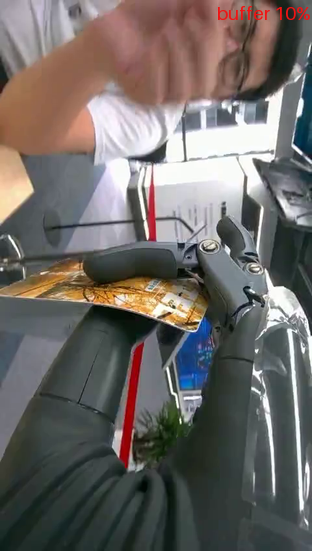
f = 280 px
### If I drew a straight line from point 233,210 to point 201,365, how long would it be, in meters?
3.00

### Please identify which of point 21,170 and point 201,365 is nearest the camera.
point 21,170

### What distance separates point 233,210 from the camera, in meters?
5.05

